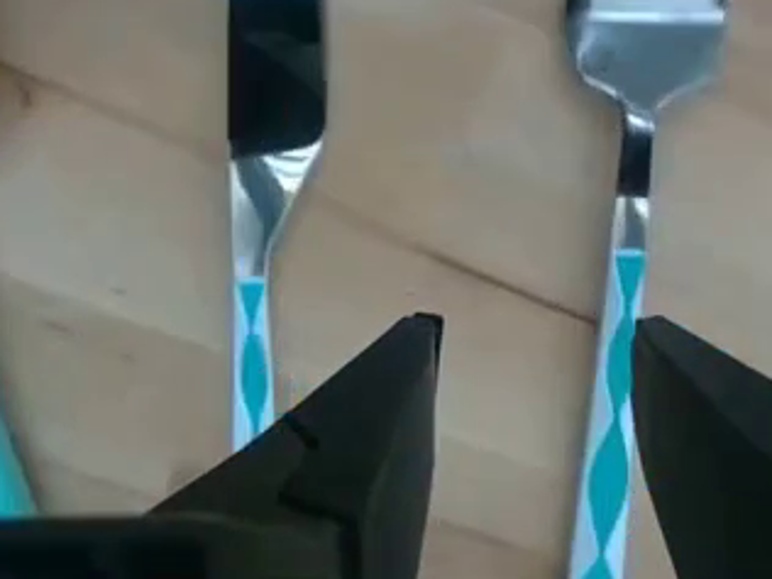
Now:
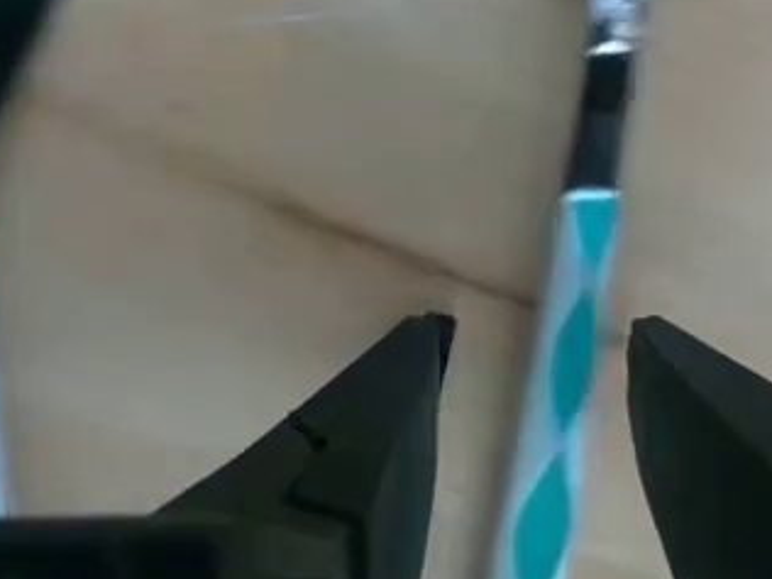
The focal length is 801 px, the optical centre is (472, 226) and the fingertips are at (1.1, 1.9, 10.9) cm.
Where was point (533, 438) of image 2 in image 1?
[598, 417]
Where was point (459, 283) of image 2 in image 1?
[552, 310]
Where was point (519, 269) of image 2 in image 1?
[588, 301]
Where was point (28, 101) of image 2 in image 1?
[306, 200]
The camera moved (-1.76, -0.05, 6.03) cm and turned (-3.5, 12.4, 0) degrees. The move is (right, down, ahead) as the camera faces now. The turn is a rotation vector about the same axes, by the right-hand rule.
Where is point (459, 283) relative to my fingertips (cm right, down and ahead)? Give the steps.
Same point in image 1: (552, 310)
Lens distortion: small
With the camera's turn undone = (552, 310) rotated by (3.5, -12.4, 0) degrees = (378, 261)
Disparity in x = 378 - 459 = -81 px
Pixels from centre = 378 - 472 = -94 px
Depth = (focal length * move right - pixels from centre * move ahead) / disparity = (801 * (-1.76) - (-94) * 6.03) / (-81) = (-1409.76 - (-566.82)) / (-81) = -842.94 / (-81) = 10.4 cm
Right of the camera = (x - centre x) * depth / focal length = (459 - 472) * 10.4 / 801 = -0.2 cm
Down from the camera = (y - centre y) * depth / focal length = (283 - 226) * 10.4 / 801 = 0.7 cm
Offset = (right, down, depth) - fingertips = (-0.2, 0.7, 10.4) - (1.1, 1.9, 10.9) = (-1.3, -1.2, -0.5) cm
Would the fingertips close on that exact spot? maybe
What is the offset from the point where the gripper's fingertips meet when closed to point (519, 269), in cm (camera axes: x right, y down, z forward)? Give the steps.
Same point in image 1: (588, 301)
Lens distortion: small
With the camera's turn undone = (588, 301) rotated by (3.5, -12.4, 0) degrees = (414, 251)
Disparity in x = 414 - 519 = -105 px
Pixels from centre = 414 - 472 = -58 px
Depth = (focal length * move right - pixels from centre * move ahead) / disparity = (801 * (-1.76) - (-58) * 6.03) / (-105) = (-1409.76 - (-349.74)) / (-105) = -1060.02 / (-105) = 10.1 cm
Right of the camera = (x - centre x) * depth / focal length = (519 - 472) * 10.1 / 801 = 0.6 cm
Down from the camera = (y - centre y) * depth / focal length = (269 - 226) * 10.1 / 801 = 0.5 cm
Offset = (right, down, depth) - fingertips = (0.6, 0.5, 10.1) - (1.1, 1.9, 10.9) = (-0.5, -1.4, -0.8) cm
Would the fingertips close on that exact spot? maybe
